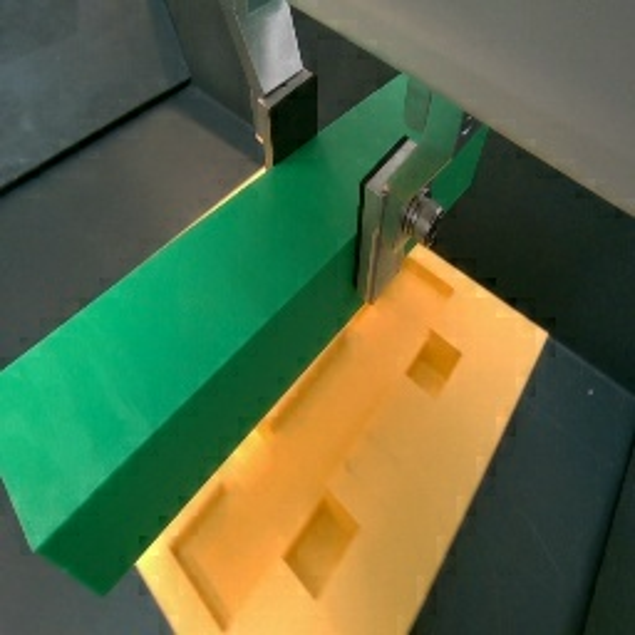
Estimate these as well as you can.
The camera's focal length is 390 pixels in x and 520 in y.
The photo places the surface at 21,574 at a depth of 22.3 cm.
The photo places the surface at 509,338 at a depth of 24.0 cm.
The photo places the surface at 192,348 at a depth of 9.8 cm.
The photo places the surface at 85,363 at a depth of 9.5 cm.
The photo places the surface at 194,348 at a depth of 9.8 cm.
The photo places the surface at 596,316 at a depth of 28.0 cm.
